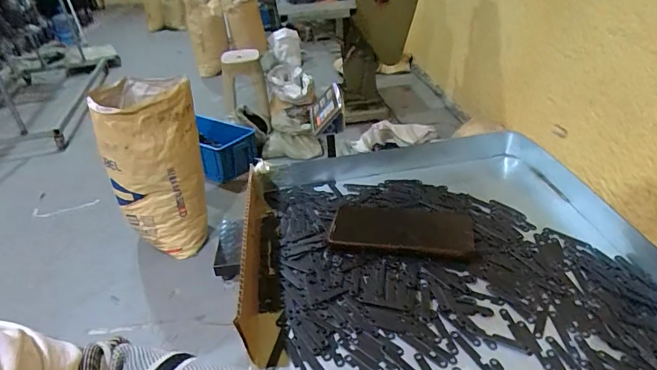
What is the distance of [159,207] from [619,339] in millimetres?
1578

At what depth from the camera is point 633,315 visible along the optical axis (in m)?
0.40

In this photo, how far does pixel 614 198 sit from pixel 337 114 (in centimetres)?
103.4

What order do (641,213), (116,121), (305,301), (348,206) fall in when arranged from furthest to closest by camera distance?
(116,121), (641,213), (348,206), (305,301)

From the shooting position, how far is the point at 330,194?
1.980 feet

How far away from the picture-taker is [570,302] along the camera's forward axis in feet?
1.37

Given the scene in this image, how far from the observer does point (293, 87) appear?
250.3 centimetres

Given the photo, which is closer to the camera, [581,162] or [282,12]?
[581,162]

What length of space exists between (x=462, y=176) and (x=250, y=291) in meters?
0.34

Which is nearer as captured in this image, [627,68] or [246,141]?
[627,68]

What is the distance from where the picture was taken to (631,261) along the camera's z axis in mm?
448

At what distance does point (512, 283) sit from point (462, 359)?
0.379 feet

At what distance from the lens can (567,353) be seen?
1.230 feet

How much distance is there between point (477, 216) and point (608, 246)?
140 millimetres

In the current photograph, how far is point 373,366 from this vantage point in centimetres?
37.4

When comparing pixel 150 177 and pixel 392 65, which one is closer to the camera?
pixel 150 177

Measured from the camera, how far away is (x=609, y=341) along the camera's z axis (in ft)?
1.24

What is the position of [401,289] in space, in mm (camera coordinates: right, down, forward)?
(75, 107, 442)

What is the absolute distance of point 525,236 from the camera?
0.50 metres

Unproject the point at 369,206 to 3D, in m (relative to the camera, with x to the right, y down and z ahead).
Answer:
(0.054, 0.028, 0.567)

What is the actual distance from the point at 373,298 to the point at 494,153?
31.7 centimetres

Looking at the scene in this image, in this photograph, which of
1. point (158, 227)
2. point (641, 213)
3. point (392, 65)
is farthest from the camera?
point (392, 65)

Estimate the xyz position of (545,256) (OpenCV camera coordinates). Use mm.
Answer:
(238, 79, 470)
